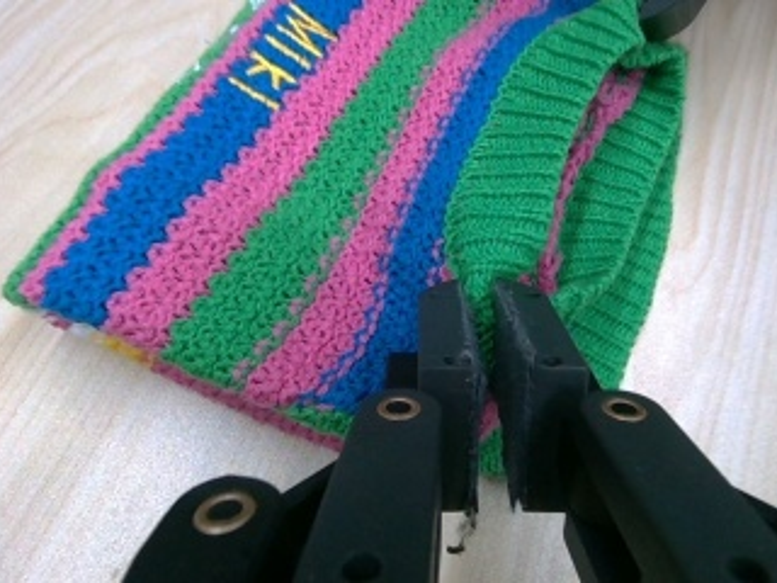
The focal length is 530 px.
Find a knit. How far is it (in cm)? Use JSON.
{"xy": [394, 146], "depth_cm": 12.3}
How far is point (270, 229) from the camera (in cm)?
10.5
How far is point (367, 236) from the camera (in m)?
0.110
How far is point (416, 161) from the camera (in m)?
0.122
